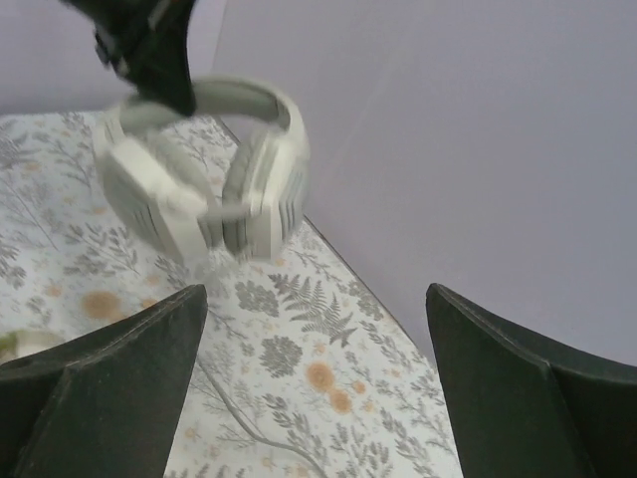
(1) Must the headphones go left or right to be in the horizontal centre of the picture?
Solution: Right.
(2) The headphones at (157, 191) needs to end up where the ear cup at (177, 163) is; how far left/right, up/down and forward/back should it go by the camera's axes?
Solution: 0.5 cm right, then 2.3 cm up, then 2.2 cm forward.
